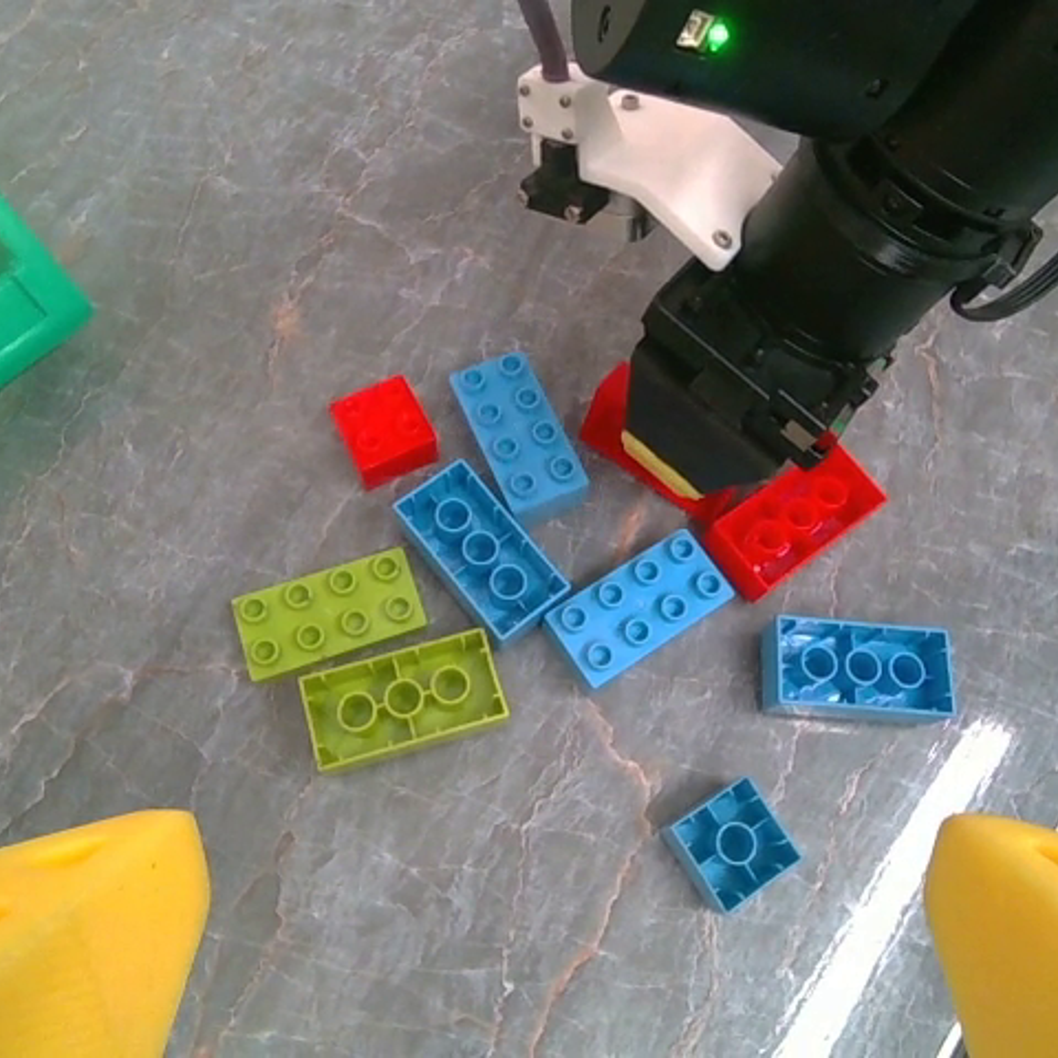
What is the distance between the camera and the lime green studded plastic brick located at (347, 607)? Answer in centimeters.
Approximately 31.1cm.
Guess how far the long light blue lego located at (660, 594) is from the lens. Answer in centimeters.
Approximately 31.3cm.
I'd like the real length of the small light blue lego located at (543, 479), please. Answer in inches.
2.6in end to end.
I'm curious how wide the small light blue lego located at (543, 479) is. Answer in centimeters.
The small light blue lego located at (543, 479): about 3.1cm.
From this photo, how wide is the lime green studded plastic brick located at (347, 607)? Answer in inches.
My estimate is 1.2in.
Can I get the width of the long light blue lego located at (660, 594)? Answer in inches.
About 1.2in.
